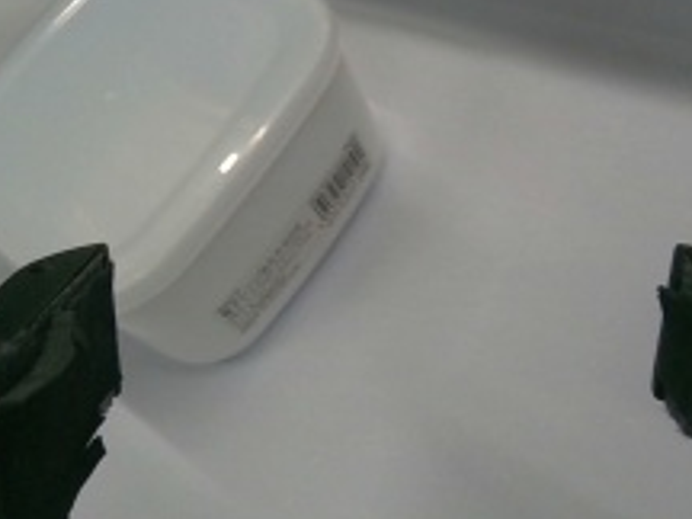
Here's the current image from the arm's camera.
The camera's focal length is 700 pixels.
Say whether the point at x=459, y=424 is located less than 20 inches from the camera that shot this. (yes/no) Yes
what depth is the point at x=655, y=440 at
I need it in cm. Roughly 17.5 centimetres from the viewpoint.
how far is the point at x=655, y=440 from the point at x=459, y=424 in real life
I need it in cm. Looks like 4.9 centimetres.
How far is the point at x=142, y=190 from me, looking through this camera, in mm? Approximately 183 millimetres.
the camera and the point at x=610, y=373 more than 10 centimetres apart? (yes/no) Yes
